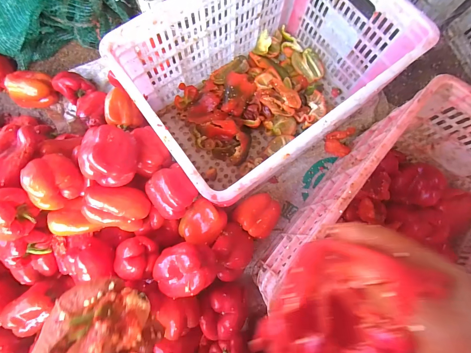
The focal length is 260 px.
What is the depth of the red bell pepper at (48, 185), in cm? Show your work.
Opposite edges: (28, 197), (76, 165)
Actual size ≈ 10.5 cm
Apparent size = √((76 - 28)² + (197 - 165)²) = 58 px
Distance = focal length · actual size / apparent size = 260 · 10.5 / 58 = 47.1 cm
